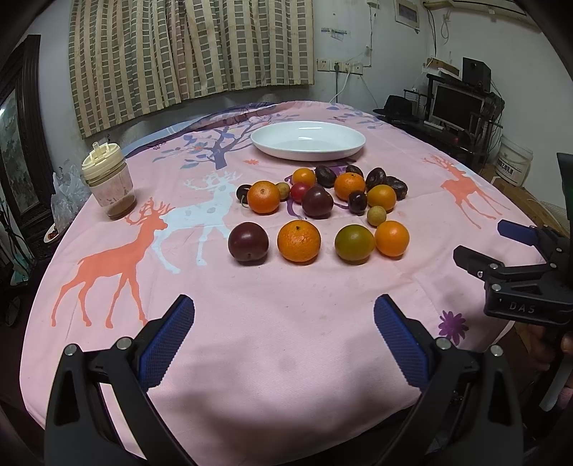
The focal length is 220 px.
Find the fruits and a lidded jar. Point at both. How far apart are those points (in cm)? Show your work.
Fruits: pixel (315, 211), depth ~ 26.5 cm
Lidded jar: pixel (109, 181), depth ~ 26.4 cm
Offset in the image plane ~ 32.2 cm
Depth offset = 26.5 - 26.4 = 0.1 cm
Total distance = sqrt(offset in the image plane**2 + depth offset**2) = sqrt(32.2**2 + 0.1**2) = 32.2 cm
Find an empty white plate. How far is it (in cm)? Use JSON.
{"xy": [308, 141], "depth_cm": 50.2}
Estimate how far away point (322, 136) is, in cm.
51.9
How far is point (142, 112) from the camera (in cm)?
85.6
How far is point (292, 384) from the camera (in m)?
0.127
